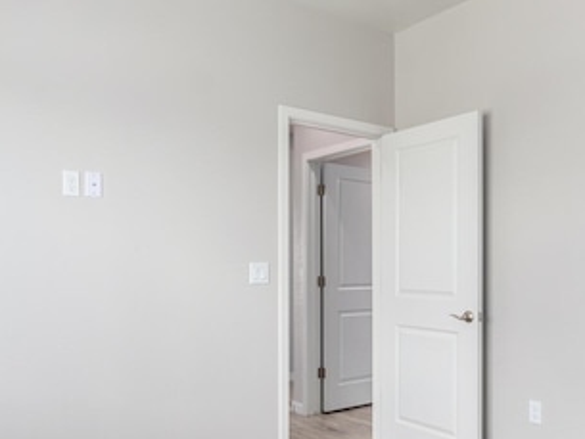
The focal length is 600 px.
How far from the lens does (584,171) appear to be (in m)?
2.82

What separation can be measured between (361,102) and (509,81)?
910mm

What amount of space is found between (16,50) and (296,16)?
1.54 meters

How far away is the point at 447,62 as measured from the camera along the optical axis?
141 inches

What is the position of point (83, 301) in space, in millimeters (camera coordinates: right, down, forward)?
(-924, 371, 2699)

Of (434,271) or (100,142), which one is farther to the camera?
(434,271)

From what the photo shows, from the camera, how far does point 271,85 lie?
337cm

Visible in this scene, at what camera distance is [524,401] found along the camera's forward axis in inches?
119

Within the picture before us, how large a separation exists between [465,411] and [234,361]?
126 centimetres

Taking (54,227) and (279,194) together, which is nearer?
(54,227)

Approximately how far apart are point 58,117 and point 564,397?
268cm

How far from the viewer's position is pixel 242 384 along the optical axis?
3165mm

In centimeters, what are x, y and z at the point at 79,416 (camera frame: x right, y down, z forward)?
(-94, 88, 266)

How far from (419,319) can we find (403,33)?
1821 millimetres

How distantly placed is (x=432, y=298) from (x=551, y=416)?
0.88 m

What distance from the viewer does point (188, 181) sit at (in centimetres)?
305

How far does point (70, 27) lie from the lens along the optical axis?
2759 millimetres

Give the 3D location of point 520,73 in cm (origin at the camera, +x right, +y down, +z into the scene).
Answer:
(119, -75, 314)

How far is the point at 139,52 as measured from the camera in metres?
2.94

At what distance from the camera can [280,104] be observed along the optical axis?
339 cm

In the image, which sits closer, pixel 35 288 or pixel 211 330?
pixel 35 288
